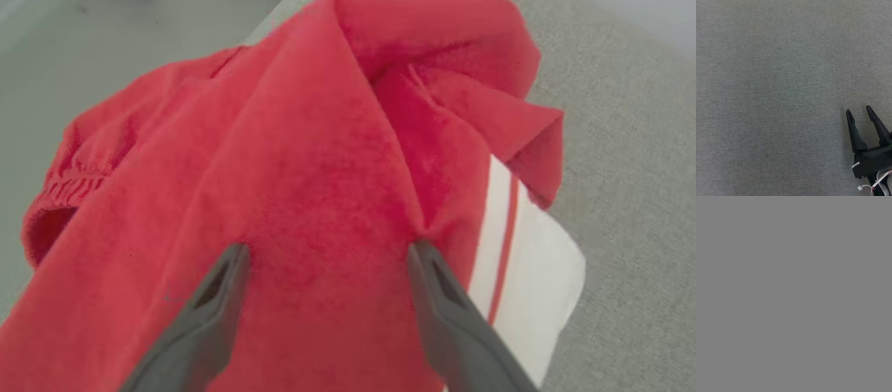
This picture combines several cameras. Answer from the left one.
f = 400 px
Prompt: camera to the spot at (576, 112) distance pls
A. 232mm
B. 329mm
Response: A. 232mm

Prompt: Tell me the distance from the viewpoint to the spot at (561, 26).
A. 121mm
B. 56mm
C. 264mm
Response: C. 264mm

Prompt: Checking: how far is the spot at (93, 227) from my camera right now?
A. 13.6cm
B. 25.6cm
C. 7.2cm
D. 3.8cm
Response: A. 13.6cm

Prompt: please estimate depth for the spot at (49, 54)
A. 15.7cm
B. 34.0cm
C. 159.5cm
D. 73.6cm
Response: D. 73.6cm

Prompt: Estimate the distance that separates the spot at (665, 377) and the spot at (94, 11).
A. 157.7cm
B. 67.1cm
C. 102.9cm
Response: C. 102.9cm

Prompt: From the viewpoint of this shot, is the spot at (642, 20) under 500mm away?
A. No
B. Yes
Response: B. Yes

